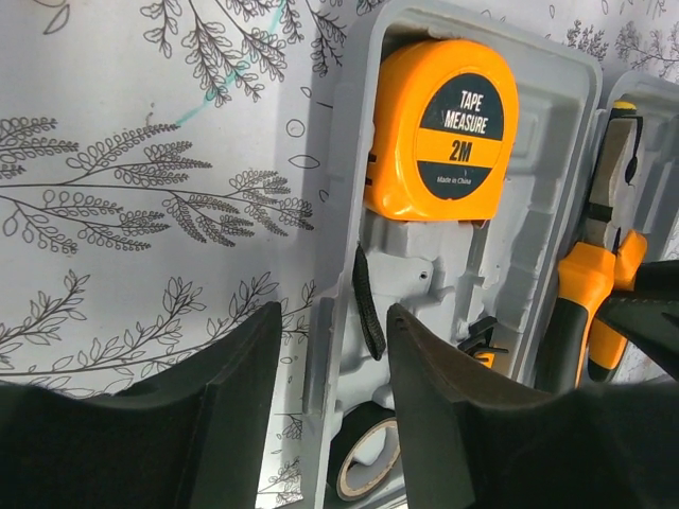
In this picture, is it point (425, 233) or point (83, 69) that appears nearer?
point (83, 69)

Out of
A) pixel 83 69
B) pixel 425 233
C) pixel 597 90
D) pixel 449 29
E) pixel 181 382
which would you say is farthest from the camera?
pixel 597 90

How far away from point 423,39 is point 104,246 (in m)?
0.111

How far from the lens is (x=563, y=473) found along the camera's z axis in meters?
0.039

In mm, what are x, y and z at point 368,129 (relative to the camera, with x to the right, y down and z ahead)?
(8, -38, 119)

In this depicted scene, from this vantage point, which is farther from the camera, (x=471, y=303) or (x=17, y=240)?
(x=471, y=303)

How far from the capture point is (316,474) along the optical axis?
0.526 ft

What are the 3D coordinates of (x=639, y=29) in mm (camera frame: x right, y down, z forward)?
(154, -120, 212)

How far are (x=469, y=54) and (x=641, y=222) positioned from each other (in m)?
0.208

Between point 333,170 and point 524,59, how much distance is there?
8.6 centimetres

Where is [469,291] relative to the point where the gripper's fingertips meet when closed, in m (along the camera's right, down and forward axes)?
(0.060, -0.005, 0.033)

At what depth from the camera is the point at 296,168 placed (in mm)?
136

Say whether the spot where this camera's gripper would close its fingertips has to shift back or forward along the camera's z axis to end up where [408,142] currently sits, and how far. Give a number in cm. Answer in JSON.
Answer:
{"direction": "back", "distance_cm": 2.7}

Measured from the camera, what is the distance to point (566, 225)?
7.58 inches

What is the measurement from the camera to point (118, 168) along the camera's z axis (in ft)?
0.357

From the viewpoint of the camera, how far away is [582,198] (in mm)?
193

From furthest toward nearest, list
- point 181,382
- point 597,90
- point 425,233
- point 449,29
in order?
1. point 597,90
2. point 425,233
3. point 449,29
4. point 181,382

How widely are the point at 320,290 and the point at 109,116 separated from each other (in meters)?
0.082

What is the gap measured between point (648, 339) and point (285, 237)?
19.2 centimetres

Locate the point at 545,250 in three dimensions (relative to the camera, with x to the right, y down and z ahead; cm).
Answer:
(9.7, -0.4, 19.5)

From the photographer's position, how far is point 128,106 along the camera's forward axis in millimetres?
106

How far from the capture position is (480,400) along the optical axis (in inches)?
2.60

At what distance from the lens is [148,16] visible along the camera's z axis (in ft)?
0.333

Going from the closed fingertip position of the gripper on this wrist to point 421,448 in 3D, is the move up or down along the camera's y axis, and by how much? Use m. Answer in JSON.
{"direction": "down", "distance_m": 0.022}

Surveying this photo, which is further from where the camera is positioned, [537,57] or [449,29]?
[537,57]

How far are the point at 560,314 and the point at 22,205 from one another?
0.215 metres

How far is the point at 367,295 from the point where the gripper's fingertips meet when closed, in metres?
0.014
